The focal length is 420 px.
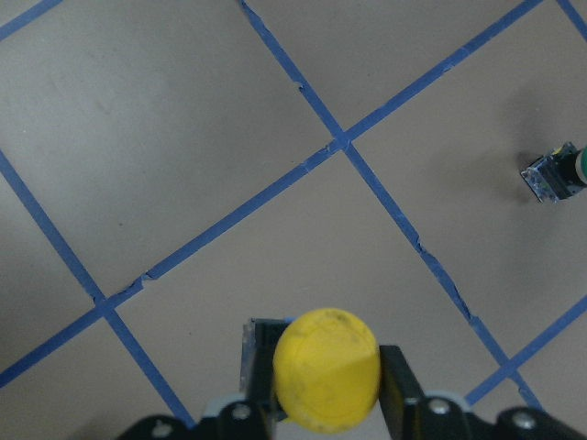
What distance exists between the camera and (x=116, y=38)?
36.0 cm

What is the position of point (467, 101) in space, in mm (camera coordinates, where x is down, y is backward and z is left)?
(-103, -374, -149)

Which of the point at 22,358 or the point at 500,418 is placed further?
the point at 22,358

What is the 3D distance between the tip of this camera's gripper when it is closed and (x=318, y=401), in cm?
2.5

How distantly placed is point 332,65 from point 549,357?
0.316 m

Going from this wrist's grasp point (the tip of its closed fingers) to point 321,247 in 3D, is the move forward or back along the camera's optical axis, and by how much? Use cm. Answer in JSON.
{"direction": "forward", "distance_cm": 20.0}

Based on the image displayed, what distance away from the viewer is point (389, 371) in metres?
0.140

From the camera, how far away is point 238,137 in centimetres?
36.2

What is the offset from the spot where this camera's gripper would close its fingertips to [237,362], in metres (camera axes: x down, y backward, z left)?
(0.060, -0.192, 0.062)

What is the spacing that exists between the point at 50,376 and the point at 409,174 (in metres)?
0.342

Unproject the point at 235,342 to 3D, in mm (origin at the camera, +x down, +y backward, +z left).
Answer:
(104, -353, 53)

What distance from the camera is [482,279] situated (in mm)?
366

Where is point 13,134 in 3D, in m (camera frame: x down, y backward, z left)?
(-0.069, -0.352, 0.238)

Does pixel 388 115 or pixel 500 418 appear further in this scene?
pixel 388 115

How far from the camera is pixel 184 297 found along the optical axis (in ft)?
1.155

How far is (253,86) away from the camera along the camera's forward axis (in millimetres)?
365

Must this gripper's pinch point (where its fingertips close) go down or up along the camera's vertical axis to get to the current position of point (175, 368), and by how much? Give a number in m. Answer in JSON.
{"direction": "down", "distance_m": 0.064}

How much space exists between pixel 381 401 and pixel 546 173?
275mm

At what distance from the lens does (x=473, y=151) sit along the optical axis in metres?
0.371

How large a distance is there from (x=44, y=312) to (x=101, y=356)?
0.059 m

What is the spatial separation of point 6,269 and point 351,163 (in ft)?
0.981

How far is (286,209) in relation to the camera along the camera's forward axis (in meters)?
0.360

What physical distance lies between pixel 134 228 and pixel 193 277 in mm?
64

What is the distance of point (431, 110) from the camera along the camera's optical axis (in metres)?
0.372
